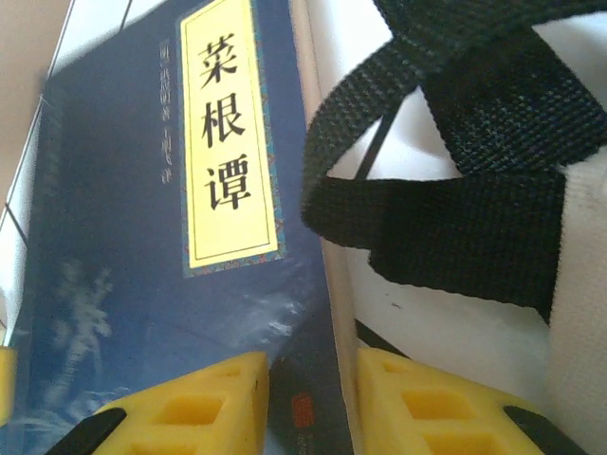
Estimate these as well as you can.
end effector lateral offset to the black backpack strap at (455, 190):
right 3.0 cm
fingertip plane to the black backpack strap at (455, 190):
0.6 cm
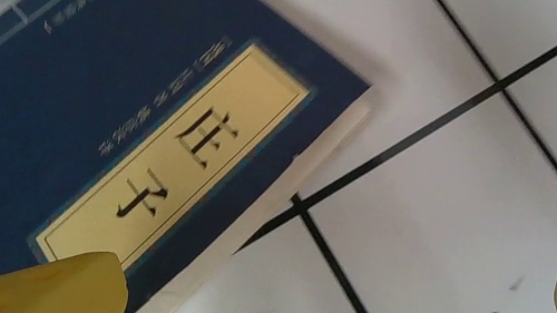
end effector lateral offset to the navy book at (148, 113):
left 6.6 cm
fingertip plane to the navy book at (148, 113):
6.7 cm
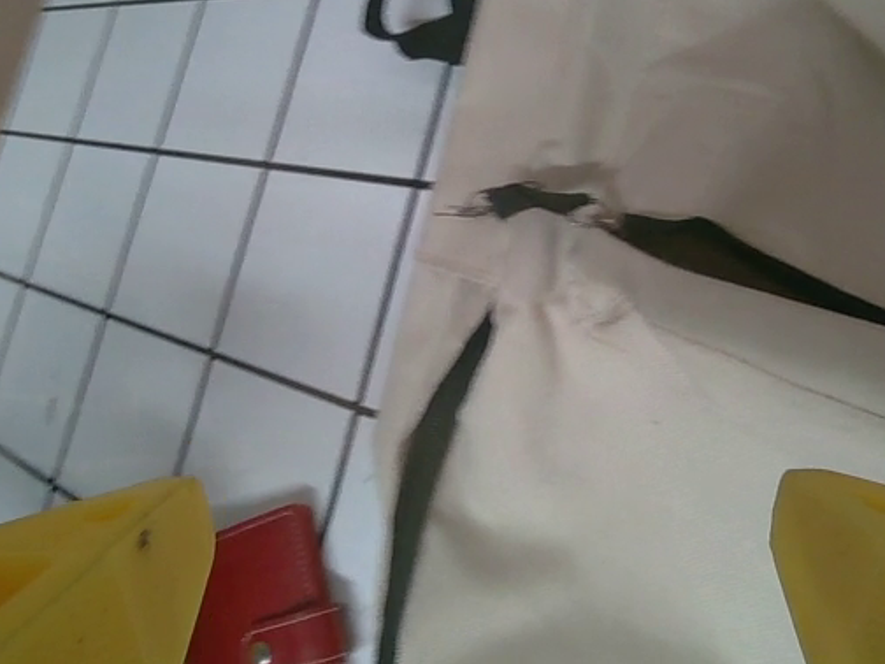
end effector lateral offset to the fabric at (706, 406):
right 6.1 cm
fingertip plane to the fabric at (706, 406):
8.4 cm
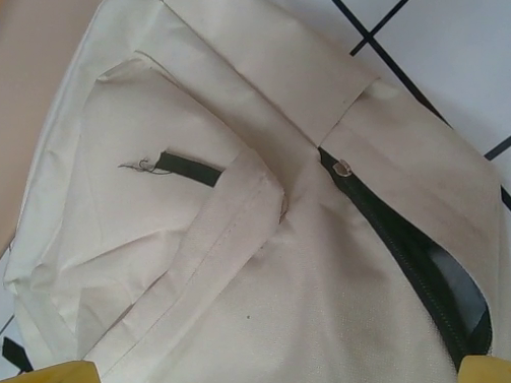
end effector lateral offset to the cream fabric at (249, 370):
left 1.3 cm
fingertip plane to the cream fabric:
8.8 cm
